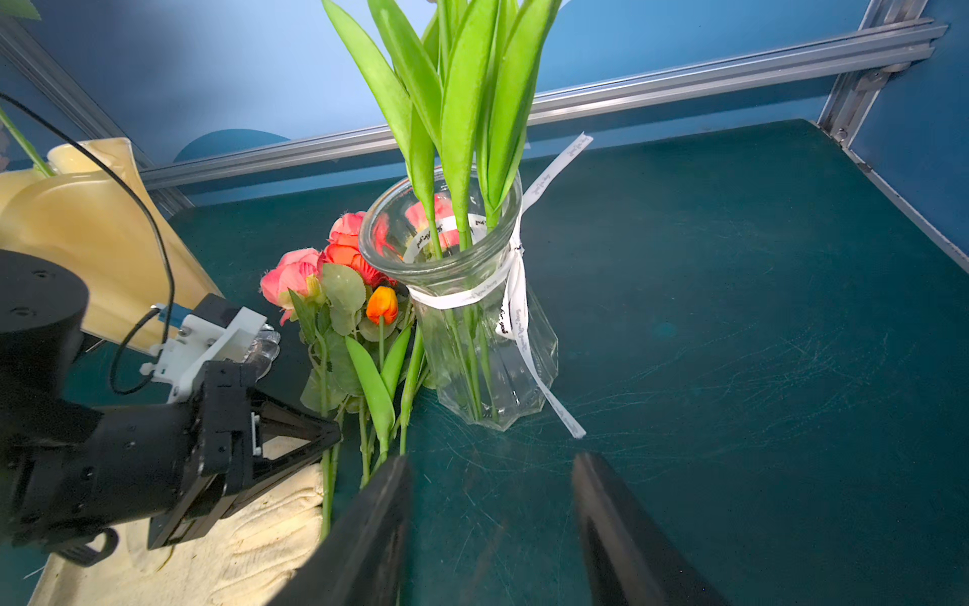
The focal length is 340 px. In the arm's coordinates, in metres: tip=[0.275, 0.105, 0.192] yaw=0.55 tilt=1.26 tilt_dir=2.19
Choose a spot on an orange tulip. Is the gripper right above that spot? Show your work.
Orange tulip: at (381, 306)
Where the gripper would land: (549, 580)
Error right in the picture: about -0.151 m
Error up in the picture: about 0.219 m
Picture right, in the arm's axes = (cos(yaw), sin(yaw)) = (cos(0.55), sin(0.55)) = (0.853, 0.523)
Picture up, in the arm's axes = (-sin(yaw), cos(yaw)) = (-0.523, 0.853)
Move = error right * picture right + error up * picture up = -0.151 * (0.853, 0.523) + 0.219 * (-0.523, 0.853) = (-0.243, 0.108) m
New position = tip + move = (0.275, 0.105) + (-0.243, 0.108) = (0.032, 0.213) m
Length of the move = sqrt((-0.243)^2 + 0.108^2) = 0.266 m
Lined up (within 0.02 m)? 0.266 >= 0.02, so no
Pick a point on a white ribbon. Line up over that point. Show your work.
White ribbon: at (513, 318)
Where the gripper would land: (549, 580)
Error right in the picture: about 0.003 m
Error up in the picture: about 0.106 m
Picture right, in the arm's axes = (cos(yaw), sin(yaw)) = (cos(0.55), sin(0.55)) = (0.853, 0.523)
Picture up, in the arm's axes = (-sin(yaw), cos(yaw)) = (-0.523, 0.853)
Move = error right * picture right + error up * picture up = 0.003 * (0.853, 0.523) + 0.106 * (-0.523, 0.853) = (-0.053, 0.092) m
New position = tip + move = (0.275, 0.105) + (-0.053, 0.092) = (0.222, 0.197) m
Length of the move = sqrt((-0.053)^2 + 0.092^2) = 0.106 m
Lined up before moving (within 0.02 m)? 0.106 >= 0.02, so no
